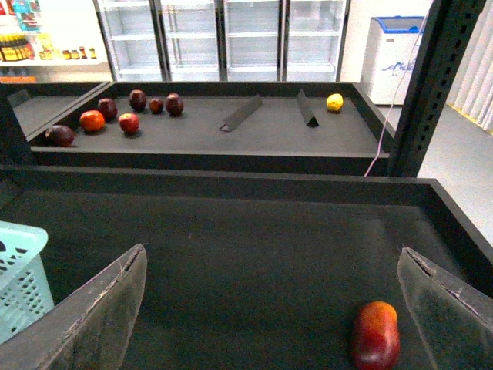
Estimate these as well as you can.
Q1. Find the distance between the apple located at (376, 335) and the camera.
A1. Looks like 17.7 inches.

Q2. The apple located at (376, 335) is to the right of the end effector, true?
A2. yep

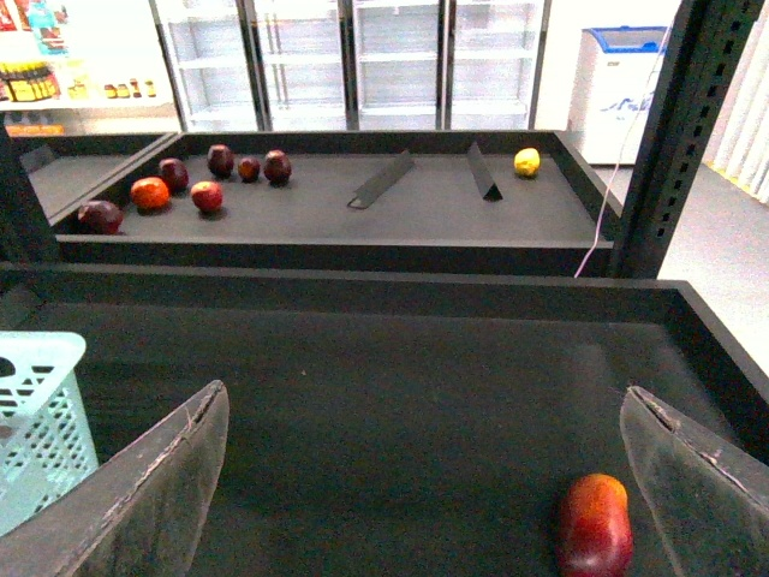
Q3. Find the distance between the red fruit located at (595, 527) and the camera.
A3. Looks like 17.6 inches.

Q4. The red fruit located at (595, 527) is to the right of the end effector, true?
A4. yep

